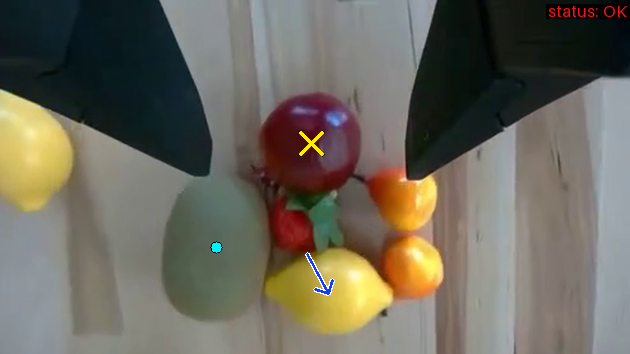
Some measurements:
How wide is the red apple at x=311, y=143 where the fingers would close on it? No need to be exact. That'd be about 0.04 metres.
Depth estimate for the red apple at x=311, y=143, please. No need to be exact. It's 0.18 metres away.
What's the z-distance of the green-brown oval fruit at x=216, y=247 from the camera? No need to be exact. 0.18 metres.
